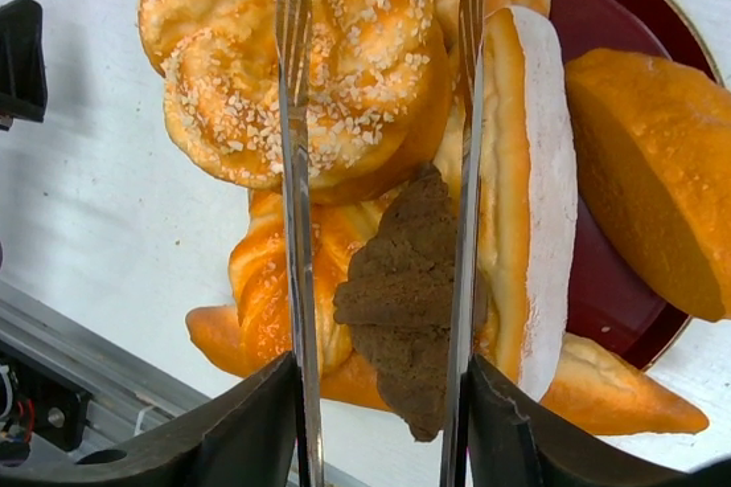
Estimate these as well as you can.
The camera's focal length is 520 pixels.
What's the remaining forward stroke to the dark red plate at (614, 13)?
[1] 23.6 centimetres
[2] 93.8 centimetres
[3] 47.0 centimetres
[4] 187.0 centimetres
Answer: 1
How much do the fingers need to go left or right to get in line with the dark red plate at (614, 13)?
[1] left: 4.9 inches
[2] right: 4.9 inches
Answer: 2
